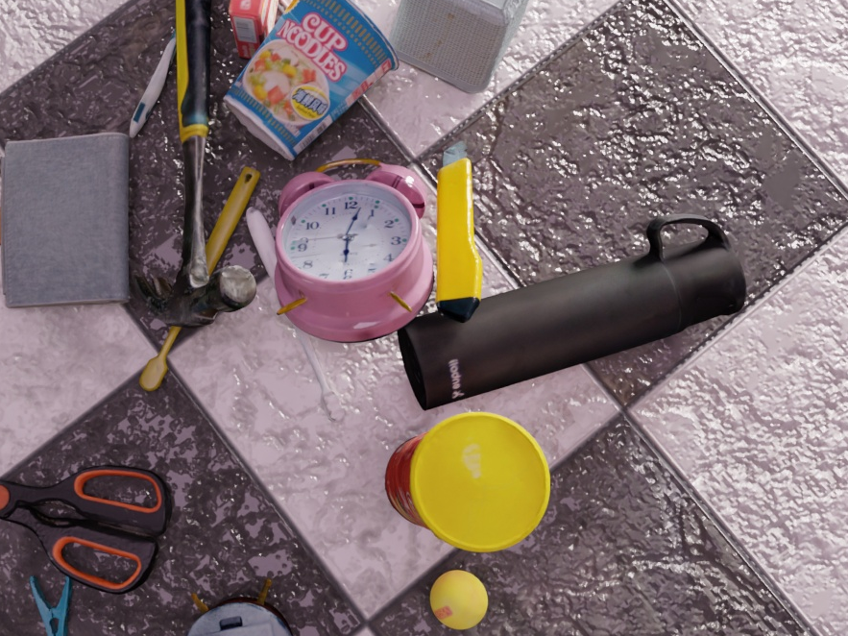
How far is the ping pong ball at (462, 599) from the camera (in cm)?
62.6
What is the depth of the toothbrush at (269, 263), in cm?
67.3
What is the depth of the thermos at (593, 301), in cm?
64.1
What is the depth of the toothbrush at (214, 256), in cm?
67.9
